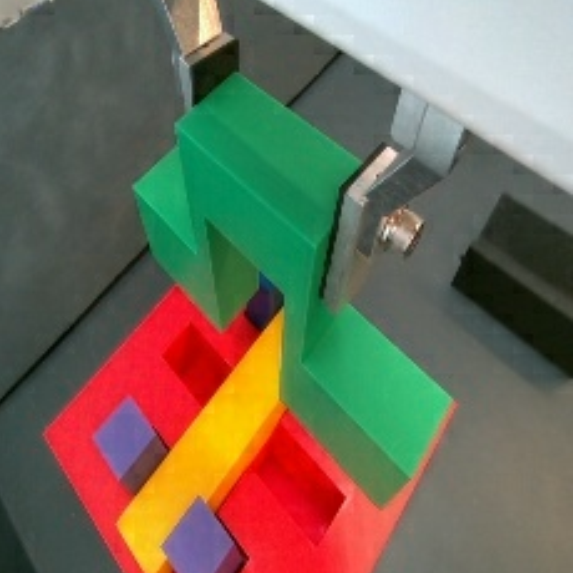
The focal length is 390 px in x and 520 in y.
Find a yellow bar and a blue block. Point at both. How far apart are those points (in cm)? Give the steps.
Yellow bar: at (232, 427), depth ≈ 27.3 cm
Blue block: at (128, 444), depth ≈ 24.6 cm
Gap in the image plane ≈ 6.5 cm
Depth gap = 27.3 − 24.6 = 2.7 cm
Total distance = √(gap in the image plane² + depth gap²) = √(6.5² + 2.7²) = 7.0 cm
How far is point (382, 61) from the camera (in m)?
0.068
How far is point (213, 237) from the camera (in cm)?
17.3
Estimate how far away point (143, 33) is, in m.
0.430
